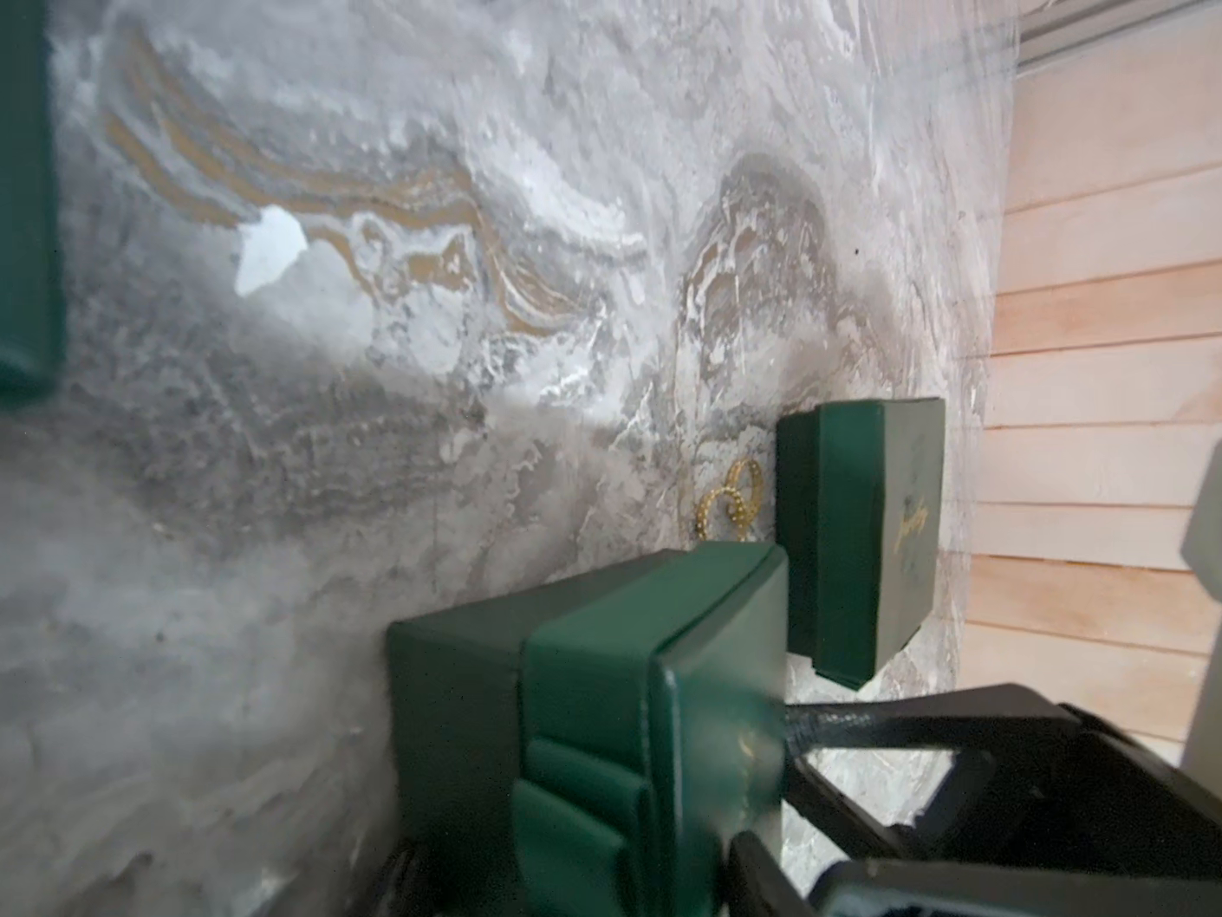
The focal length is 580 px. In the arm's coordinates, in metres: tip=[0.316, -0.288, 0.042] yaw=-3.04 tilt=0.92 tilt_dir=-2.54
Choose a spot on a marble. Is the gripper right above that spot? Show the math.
Marble: pixel (649, 222)
Going straight down, the gripper lands at: (580, 862)
Offset right in the image ≈ 0.050 m
Offset up in the image ≈ 0.115 m
Image right, in the arm's axes = (cos(yaw), sin(yaw)) = (cos(-3.04), sin(-3.04)) = (-0.995, -0.101)
Image up, in the arm's axes = (-sin(yaw), cos(yaw)) = (0.101, -0.995)
Move = offset right × image right + offset up × image up = 0.050 × (-0.995, -0.101) + 0.115 × (0.101, -0.995) = (-0.038, -0.119) m
Target = tip + move = (0.316, -0.288) + (-0.038, -0.119) = (0.278, -0.407) m
Length of the move = √((-0.038)² + (-0.119)²) = 0.125 m
Lined up (within 0.02 m)? 0.125 ≥ 0.02, so no
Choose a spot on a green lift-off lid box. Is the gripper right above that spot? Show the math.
Green lift-off lid box: pixel (857, 452)
Going straight down, the gripper lands at: (580, 862)
Offset right in the image ≈ 0.123 m
Offset up in the image ≈ 0.066 m
Image right, in the arm's axes = (cos(yaw), sin(yaw)) = (cos(-3.04), sin(-3.04)) = (-0.995, -0.101)
Image up, in the arm's axes = (-sin(yaw), cos(yaw)) = (0.101, -0.995)
Move = offset right × image right + offset up × image up = 0.123 × (-0.995, -0.101) + 0.066 × (0.101, -0.995) = (-0.116, -0.078) m
Target = tip + move = (0.316, -0.288) + (-0.116, -0.078) = (0.200, -0.366) m
Length of the move = √((-0.116)² + (-0.078)²) = 0.140 m
Lined up (within 0.02 m)? 0.140 ≥ 0.02, so no
